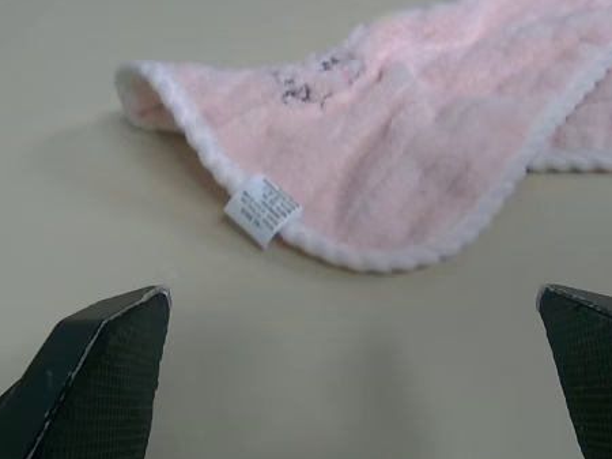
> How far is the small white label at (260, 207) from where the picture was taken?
0.215 m.
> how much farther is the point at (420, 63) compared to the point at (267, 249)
0.070 m.
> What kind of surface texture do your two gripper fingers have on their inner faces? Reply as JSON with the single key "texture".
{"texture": "fine ridges"}
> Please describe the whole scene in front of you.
A soft pink cloth with a fluffy white edge lies loosely on a plain beige surface, with a white printed tag sticking out from its border and some dark stitching or print near one corner. My two dark gripper fingers are visible at the lower left and lower right, open with nothing between them. The picture is somewhat blurry.
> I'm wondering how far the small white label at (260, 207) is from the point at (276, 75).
0.070 m.
